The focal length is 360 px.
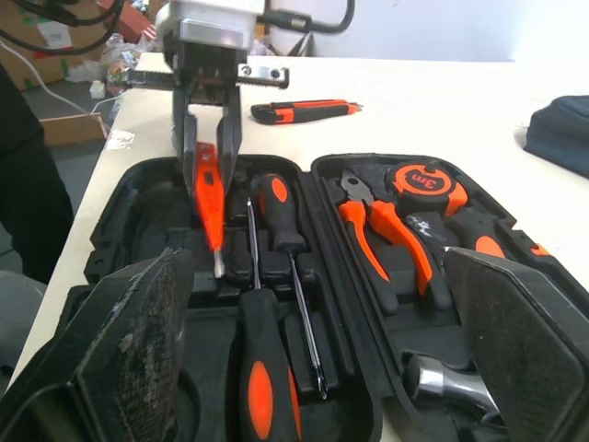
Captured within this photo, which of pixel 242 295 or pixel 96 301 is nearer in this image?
pixel 96 301

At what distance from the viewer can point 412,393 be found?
170mm

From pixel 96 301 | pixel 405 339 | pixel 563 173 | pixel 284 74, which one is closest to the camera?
pixel 96 301

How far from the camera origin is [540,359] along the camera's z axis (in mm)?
62

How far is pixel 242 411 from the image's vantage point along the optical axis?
15.6cm

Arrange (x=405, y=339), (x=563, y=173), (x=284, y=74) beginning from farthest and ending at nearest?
(x=563, y=173) > (x=284, y=74) > (x=405, y=339)

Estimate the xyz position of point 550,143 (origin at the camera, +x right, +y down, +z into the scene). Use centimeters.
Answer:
(30.0, -9.4, 42.4)

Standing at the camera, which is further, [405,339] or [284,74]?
[284,74]

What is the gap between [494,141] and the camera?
457mm

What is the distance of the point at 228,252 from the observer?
232 millimetres

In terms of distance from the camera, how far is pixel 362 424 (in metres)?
0.155

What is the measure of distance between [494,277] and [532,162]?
42.3 centimetres

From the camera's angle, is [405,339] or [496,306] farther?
[405,339]

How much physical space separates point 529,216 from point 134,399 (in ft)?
1.181

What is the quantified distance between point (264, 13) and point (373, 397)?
0.199 m

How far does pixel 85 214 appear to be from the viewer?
0.273m

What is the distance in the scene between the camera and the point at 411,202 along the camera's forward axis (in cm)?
28.4

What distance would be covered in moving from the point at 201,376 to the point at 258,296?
5.1 centimetres

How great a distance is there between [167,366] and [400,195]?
246mm

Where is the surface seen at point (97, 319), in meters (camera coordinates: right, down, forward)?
(-0.033, 0.016, 0.059)

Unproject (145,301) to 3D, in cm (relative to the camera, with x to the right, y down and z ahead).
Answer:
(-2.8, 1.4, 6.6)

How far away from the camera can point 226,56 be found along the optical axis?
0.697 ft

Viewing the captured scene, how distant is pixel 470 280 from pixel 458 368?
12.3cm
